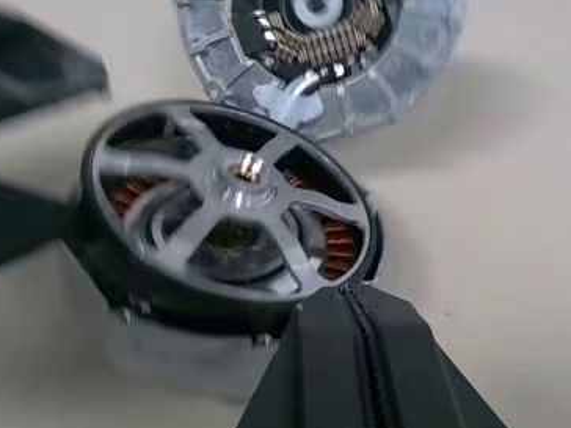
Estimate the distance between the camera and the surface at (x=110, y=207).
around 165 mm
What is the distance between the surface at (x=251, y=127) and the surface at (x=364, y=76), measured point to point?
around 41 mm
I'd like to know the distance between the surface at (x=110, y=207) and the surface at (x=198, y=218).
around 24 mm
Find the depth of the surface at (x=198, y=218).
around 173 mm
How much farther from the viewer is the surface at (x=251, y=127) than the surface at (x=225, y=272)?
around 40 mm
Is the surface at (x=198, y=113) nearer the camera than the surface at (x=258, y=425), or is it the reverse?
the surface at (x=258, y=425)
